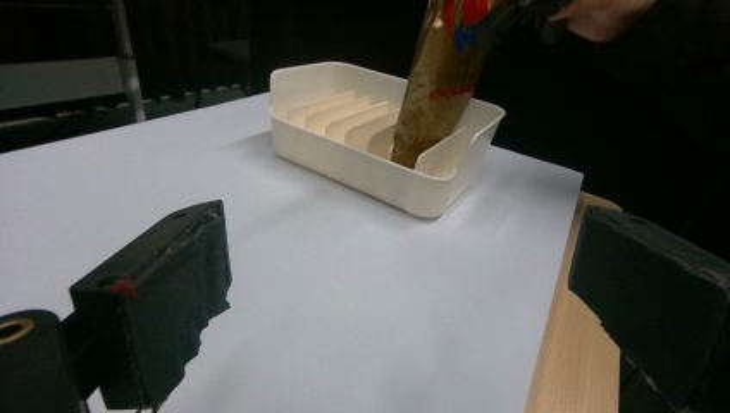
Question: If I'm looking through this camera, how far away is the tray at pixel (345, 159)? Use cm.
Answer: The camera is 37.2 centimetres from the tray at pixel (345, 159).

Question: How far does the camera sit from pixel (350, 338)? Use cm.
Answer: It's about 23.7 centimetres away.

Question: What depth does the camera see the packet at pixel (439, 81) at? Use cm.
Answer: I'd say 33.4 centimetres.

